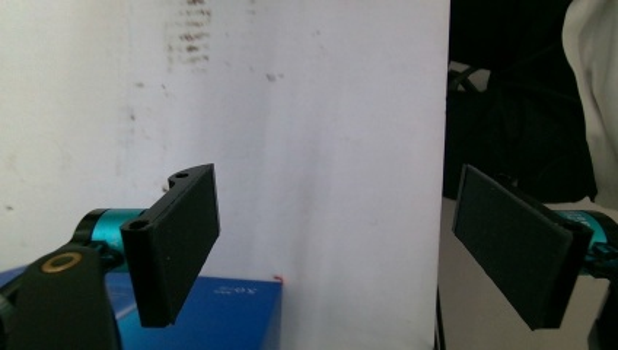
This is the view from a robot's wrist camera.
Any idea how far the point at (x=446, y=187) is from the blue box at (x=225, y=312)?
~0.325 meters.

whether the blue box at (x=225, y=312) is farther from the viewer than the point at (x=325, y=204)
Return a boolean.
False

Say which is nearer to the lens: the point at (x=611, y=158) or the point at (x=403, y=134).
The point at (x=403, y=134).

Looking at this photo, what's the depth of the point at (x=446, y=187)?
~0.424 meters.

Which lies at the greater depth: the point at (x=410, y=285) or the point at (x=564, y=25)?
The point at (x=564, y=25).

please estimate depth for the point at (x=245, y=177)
~0.293 meters.

